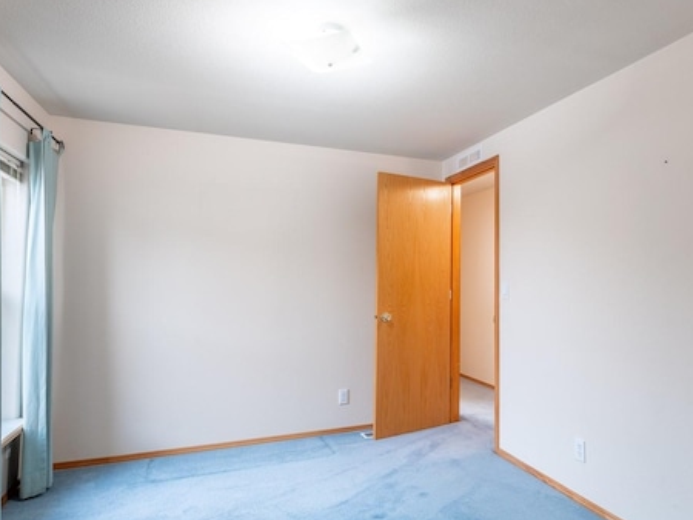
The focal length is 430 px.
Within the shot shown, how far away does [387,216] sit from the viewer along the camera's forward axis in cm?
350

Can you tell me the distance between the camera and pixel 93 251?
3.08 meters

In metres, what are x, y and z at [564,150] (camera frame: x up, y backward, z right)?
(0.65, -2.64, 1.32)

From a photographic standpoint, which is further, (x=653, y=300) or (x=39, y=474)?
(x=39, y=474)

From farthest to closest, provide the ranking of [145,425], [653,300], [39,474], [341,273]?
[341,273]
[145,425]
[39,474]
[653,300]

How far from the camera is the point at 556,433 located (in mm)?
2522

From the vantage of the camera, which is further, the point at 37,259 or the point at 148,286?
the point at 148,286

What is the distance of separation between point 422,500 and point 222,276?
2106 mm

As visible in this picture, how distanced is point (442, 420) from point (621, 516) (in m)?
1.71

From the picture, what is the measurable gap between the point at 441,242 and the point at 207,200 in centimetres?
194

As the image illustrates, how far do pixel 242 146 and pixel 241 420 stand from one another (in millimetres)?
2114

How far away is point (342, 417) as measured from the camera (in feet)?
11.6

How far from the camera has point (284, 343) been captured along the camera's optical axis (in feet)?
11.3

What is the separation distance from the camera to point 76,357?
299 centimetres

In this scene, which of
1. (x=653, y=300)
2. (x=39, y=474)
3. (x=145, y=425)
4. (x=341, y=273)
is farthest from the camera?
(x=341, y=273)

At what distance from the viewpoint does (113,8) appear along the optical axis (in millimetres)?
1921

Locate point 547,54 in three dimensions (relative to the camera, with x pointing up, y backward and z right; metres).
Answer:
(0.99, -2.18, 0.98)

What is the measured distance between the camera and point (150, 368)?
123 inches

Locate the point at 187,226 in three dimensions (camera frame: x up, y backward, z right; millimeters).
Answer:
(224, -3275, -1166)

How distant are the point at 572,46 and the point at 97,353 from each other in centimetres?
337

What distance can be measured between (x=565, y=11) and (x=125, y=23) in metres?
1.86

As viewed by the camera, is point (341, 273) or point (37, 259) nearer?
point (37, 259)

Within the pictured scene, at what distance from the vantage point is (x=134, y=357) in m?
3.09
